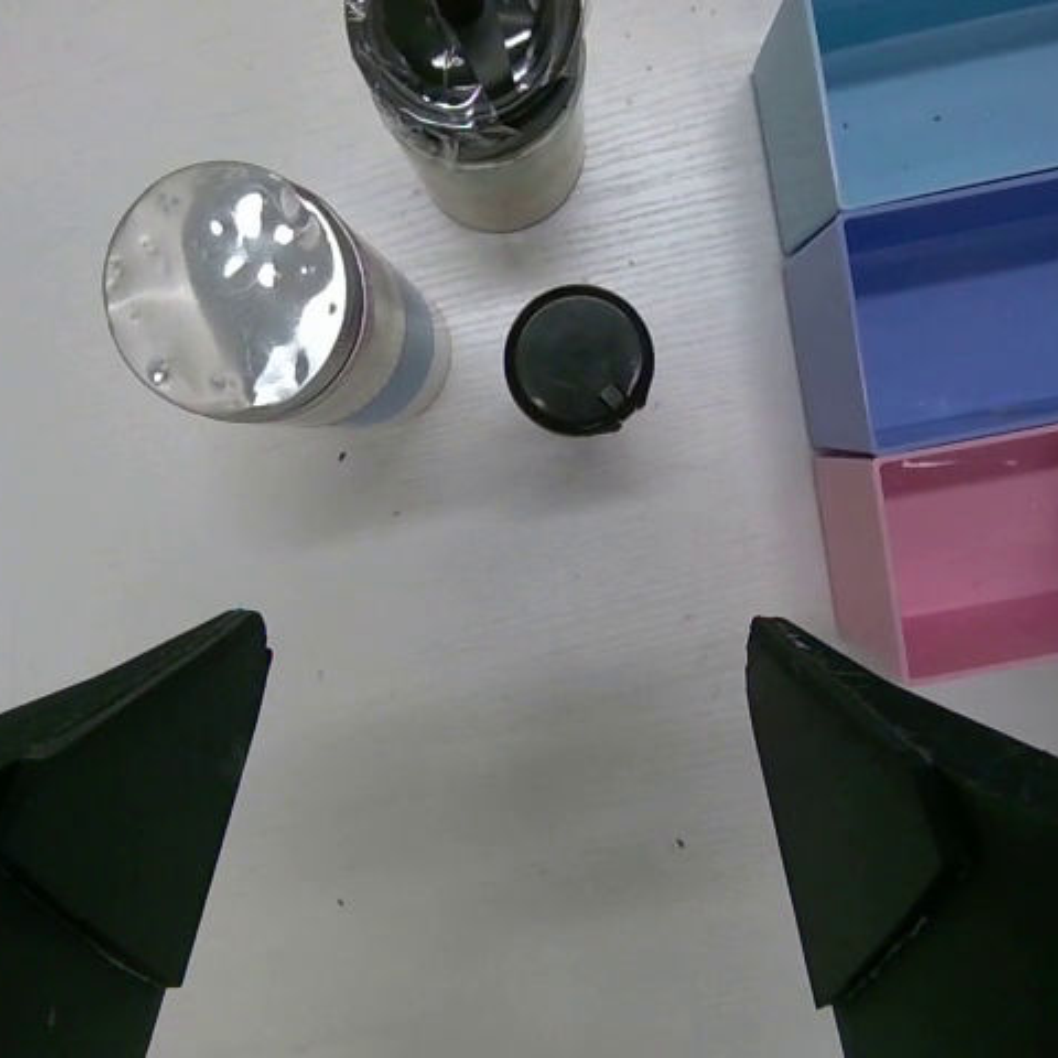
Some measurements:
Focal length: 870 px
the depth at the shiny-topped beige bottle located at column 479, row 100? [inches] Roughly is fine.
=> 9 in
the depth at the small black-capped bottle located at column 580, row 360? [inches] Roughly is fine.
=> 9 in
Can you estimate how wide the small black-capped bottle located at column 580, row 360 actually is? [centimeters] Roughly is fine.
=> 4 cm
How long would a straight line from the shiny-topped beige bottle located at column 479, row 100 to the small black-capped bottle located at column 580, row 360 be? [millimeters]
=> 72 mm
